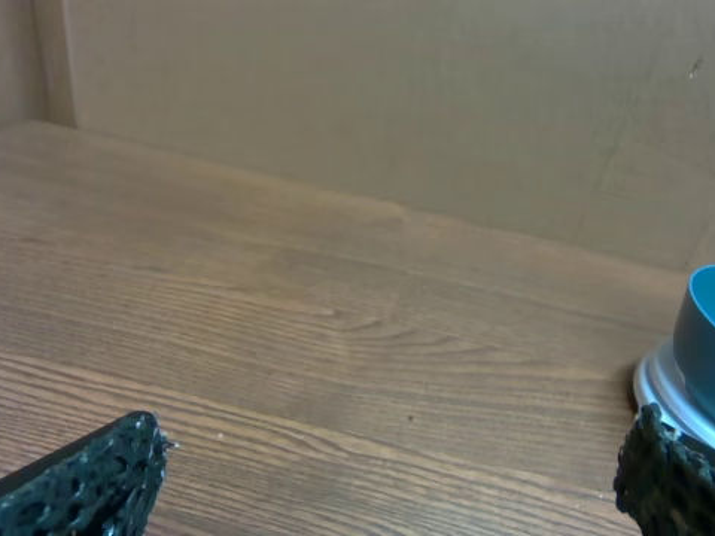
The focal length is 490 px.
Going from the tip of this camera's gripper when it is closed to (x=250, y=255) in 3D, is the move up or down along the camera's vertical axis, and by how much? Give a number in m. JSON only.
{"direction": "up", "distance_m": 0.046}

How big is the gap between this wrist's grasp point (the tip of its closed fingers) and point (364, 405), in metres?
0.230

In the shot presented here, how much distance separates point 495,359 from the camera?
376mm

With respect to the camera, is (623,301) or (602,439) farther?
(623,301)

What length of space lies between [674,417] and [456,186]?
0.360 m

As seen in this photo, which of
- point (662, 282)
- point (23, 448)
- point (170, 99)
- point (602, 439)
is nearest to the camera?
point (23, 448)

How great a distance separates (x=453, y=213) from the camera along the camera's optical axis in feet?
1.996

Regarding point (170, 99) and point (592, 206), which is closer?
point (592, 206)

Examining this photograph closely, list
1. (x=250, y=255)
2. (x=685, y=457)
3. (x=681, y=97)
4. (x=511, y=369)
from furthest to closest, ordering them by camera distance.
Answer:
(x=681, y=97), (x=250, y=255), (x=511, y=369), (x=685, y=457)

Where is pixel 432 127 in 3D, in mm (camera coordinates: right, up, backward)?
(90, 165, -563)

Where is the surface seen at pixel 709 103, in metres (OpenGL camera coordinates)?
(0.381, 0.178, -0.486)

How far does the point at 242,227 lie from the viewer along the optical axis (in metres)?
0.501

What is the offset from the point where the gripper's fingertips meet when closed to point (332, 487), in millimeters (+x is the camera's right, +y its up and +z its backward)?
(-21, -86, -170)

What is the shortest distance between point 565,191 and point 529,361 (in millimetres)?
275

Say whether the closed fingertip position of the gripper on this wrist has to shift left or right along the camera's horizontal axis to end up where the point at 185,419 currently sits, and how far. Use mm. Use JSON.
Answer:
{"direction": "left", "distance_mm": 107}

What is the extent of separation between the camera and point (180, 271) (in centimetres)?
41.9

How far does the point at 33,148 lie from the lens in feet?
1.947

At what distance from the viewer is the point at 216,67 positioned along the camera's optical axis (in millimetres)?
584

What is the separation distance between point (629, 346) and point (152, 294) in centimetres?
40.7

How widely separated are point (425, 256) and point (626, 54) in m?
0.301

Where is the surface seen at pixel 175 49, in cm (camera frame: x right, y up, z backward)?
(-21.1, 25.5, -58.5)

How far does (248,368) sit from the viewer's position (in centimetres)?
33.3

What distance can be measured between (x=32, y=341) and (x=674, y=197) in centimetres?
63.6

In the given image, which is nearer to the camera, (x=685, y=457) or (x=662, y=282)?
(x=685, y=457)

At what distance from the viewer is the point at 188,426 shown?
0.944 ft

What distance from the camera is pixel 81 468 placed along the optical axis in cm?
7.6

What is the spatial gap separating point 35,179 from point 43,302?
0.739 feet
